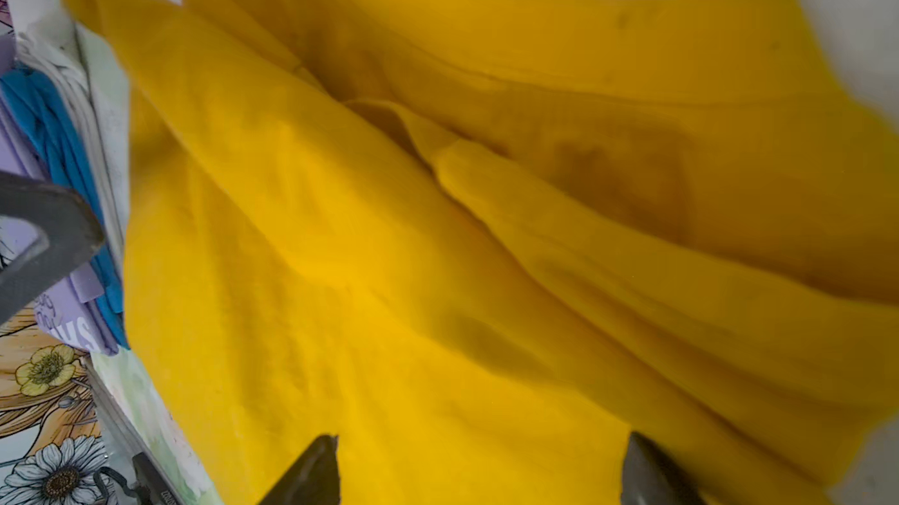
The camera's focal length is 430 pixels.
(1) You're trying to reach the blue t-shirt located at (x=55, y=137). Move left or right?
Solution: left
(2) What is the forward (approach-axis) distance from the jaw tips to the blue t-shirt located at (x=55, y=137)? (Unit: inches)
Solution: around 9.5 inches
